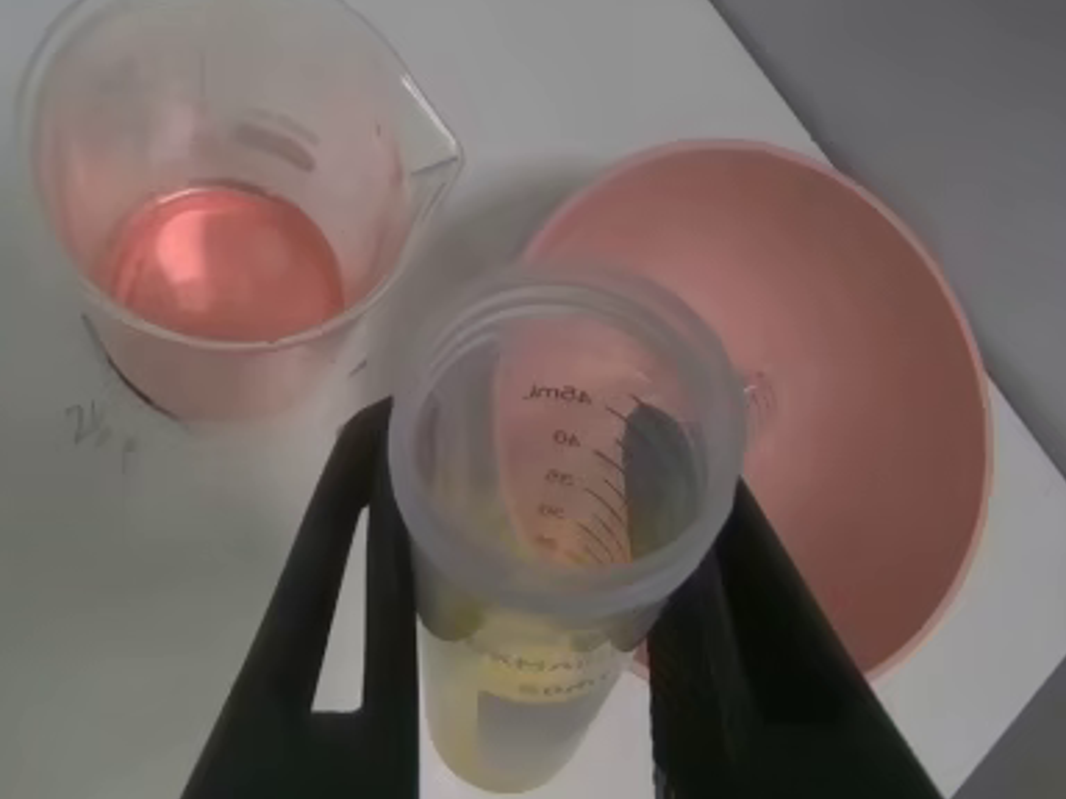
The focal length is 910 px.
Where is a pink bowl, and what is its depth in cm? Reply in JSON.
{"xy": [723, 217], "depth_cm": 26.3}
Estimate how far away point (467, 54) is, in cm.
30.6
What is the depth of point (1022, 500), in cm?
34.8
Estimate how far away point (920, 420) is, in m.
0.266
